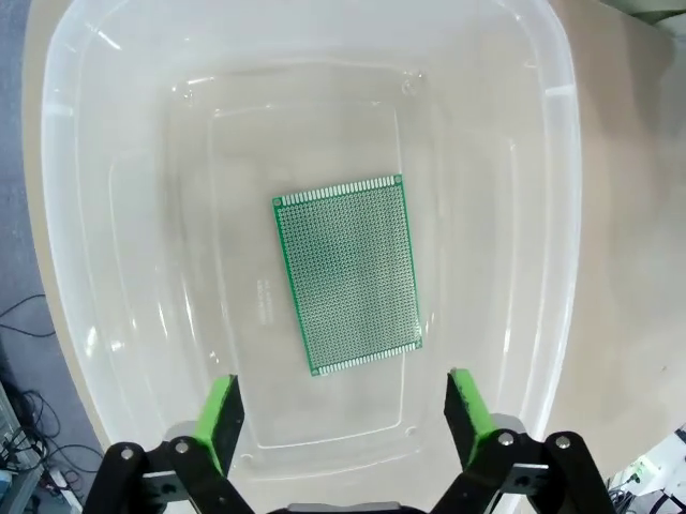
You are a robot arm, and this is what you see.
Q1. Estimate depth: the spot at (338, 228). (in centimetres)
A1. 23.1 cm

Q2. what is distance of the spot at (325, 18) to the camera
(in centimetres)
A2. 19.3 cm

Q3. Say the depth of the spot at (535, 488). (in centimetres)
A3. 8.8 cm

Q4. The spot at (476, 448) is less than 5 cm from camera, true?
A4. no

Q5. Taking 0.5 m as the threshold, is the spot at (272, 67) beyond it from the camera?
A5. no

